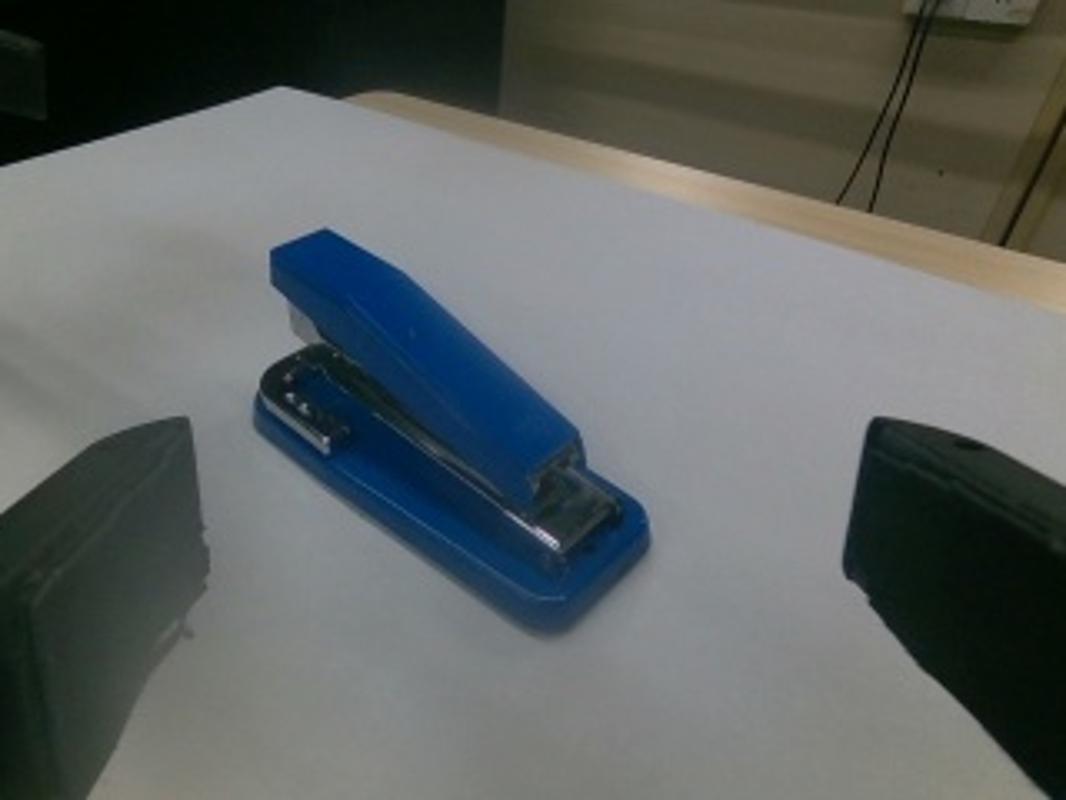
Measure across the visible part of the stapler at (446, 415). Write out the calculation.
Physical size ≈ 5.8 cm
Endpoints: (367, 512), (495, 358)
Size in pixels = √((495 − 367)² + (512 − 358)²) = 200 px
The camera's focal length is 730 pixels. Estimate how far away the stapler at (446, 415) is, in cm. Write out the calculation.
Depth = focal length × physical size ÷ size in pixels = 730 × 5.8 ÷ 200 = 21.2 cm
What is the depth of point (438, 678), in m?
0.173
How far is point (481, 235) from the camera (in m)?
0.360
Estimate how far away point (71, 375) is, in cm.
27.5
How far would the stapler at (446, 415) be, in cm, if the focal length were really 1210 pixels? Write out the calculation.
Depth = focal length × physical size ÷ size in pixels = 1210 × 5.8 ÷ 200 = 35.1 cm
